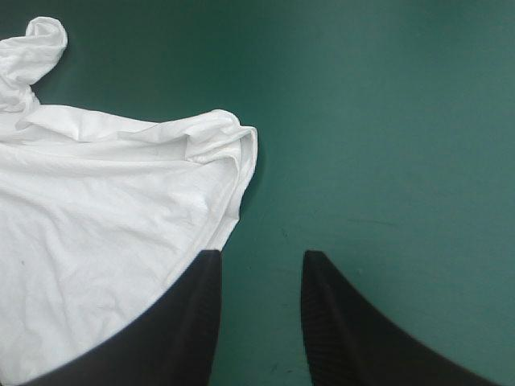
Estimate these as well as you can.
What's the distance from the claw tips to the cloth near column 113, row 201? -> The separation between the fingertips and the cloth measures 348 mm.
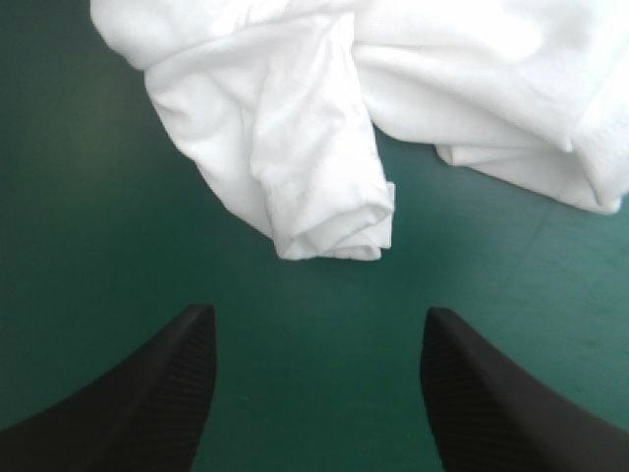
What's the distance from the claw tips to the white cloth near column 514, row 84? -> The separation between the fingertips and the white cloth near column 514, row 84 measures 99 mm.
